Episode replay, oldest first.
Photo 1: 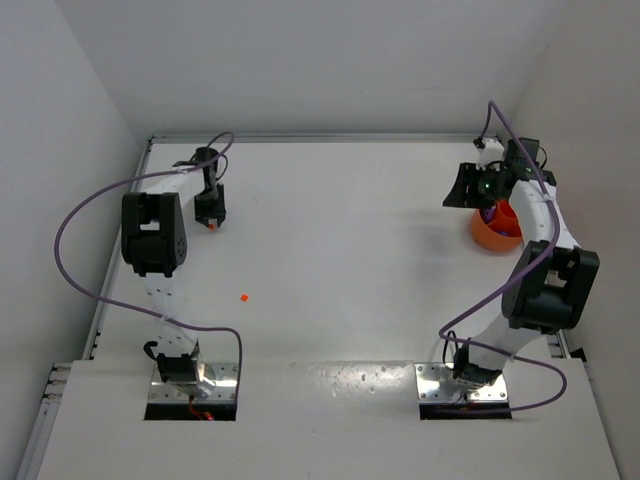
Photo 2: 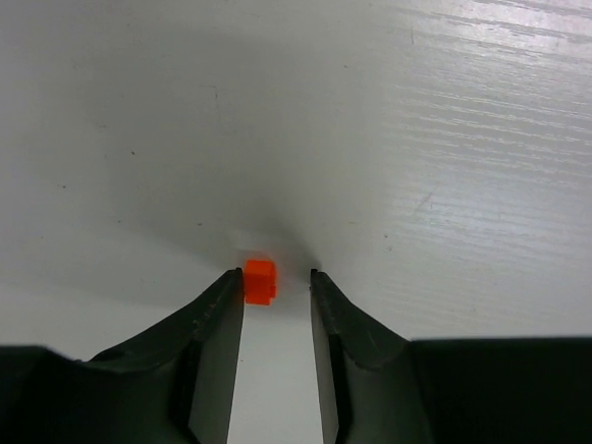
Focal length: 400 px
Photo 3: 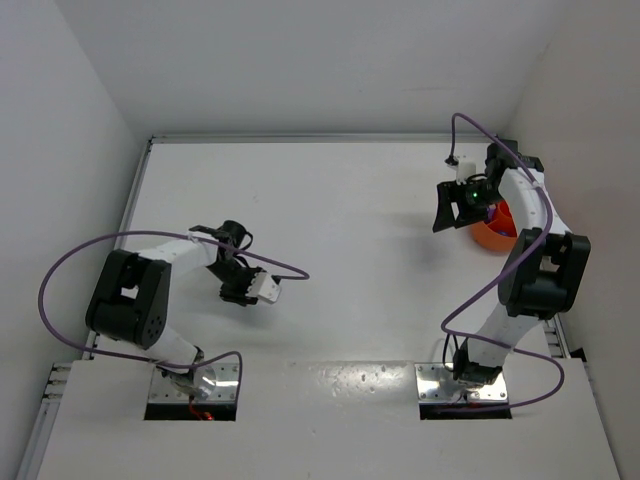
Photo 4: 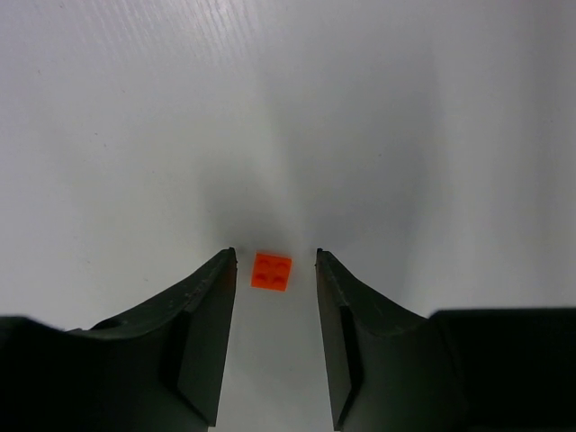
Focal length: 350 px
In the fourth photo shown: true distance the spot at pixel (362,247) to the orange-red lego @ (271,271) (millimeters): 41
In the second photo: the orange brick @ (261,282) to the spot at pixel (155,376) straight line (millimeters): 91
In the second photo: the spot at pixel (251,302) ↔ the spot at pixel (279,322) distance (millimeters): 21
